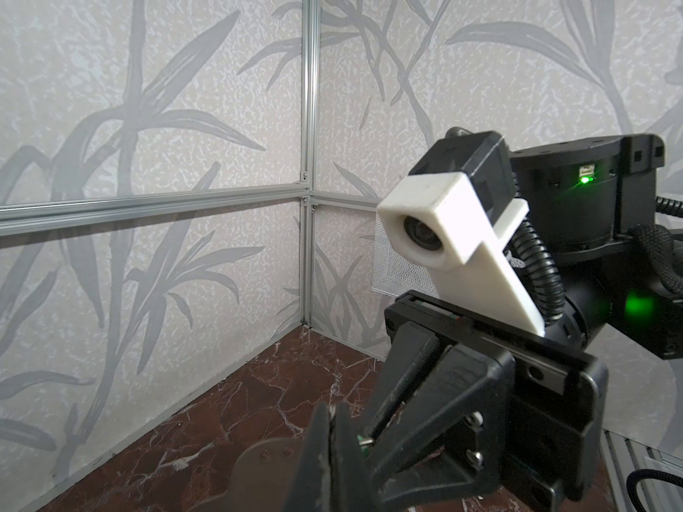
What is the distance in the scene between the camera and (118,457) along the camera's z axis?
47.2 cm

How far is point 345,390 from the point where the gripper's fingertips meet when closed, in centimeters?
59.9

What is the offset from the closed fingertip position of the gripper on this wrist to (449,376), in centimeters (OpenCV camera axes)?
(5.0, -0.2, 3.1)

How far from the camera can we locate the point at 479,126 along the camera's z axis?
59.1 centimetres

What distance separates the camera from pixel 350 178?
76.8cm

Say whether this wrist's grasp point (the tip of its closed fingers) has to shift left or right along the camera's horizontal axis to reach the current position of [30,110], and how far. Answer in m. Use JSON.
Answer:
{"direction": "left", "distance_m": 0.388}

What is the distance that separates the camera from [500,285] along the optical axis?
12.3 cm

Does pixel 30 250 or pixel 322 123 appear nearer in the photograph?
pixel 30 250

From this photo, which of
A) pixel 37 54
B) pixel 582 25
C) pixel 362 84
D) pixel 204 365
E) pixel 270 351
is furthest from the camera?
pixel 270 351

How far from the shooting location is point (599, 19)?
47.4 centimetres

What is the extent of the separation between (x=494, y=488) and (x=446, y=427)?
53 millimetres

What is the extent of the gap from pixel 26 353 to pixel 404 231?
0.559 metres

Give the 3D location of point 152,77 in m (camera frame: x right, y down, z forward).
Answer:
(-0.308, -0.272, 0.455)

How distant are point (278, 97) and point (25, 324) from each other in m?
0.608

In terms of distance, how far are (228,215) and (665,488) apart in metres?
0.911

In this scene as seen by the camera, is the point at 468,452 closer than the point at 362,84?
Yes

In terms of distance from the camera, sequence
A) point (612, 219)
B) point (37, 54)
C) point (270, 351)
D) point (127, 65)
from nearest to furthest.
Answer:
point (612, 219), point (37, 54), point (127, 65), point (270, 351)

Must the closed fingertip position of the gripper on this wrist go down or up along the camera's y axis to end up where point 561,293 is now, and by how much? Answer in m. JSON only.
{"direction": "up", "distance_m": 0.035}

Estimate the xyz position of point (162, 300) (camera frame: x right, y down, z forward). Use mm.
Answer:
(-345, 80, 542)

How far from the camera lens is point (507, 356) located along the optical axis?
12.4cm

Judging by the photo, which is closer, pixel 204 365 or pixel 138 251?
pixel 138 251

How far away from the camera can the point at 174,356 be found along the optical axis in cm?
58.3

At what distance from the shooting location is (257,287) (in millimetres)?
751

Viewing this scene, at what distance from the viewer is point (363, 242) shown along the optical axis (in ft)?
2.571

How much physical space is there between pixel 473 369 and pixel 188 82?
0.608 m

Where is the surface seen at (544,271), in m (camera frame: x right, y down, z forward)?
(0.089, 0.006, 0.129)

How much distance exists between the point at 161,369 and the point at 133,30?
0.552 meters
